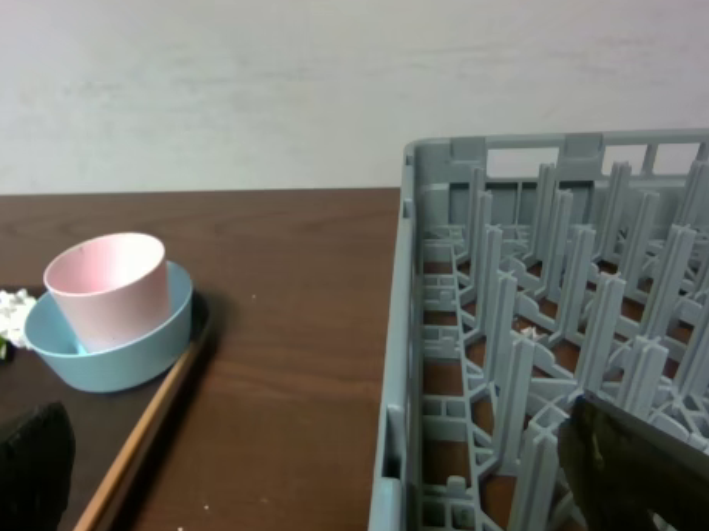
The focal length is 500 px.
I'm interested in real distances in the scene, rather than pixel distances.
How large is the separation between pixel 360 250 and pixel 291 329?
0.132 meters

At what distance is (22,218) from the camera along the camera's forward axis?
1.993ft

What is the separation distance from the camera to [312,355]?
0.363 meters

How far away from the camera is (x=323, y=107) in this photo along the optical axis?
0.578 meters

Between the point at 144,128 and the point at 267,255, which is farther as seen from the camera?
the point at 144,128

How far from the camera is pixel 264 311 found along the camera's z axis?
0.412 m

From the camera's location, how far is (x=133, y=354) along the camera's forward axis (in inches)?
12.17

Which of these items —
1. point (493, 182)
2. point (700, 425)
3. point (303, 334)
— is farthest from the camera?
point (493, 182)

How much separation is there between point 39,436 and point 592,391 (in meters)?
0.291

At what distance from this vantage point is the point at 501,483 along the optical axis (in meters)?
0.260

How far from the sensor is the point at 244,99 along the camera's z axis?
0.584m

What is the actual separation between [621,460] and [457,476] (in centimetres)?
20.1

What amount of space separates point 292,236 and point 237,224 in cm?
7.7

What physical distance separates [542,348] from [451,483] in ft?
0.373

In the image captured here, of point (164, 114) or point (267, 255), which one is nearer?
point (267, 255)

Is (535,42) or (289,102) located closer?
(535,42)

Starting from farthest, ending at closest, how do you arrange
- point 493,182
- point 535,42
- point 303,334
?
point 535,42 → point 493,182 → point 303,334

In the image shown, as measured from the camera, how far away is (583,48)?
1.705ft

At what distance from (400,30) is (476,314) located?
1.068 feet

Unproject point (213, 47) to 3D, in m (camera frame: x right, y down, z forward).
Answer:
(-0.161, -0.251, 0.558)

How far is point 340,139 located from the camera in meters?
0.596

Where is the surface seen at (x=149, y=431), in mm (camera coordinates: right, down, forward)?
(-125, 101, 295)

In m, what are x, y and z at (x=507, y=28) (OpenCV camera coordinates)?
(0.154, -0.241, 0.518)
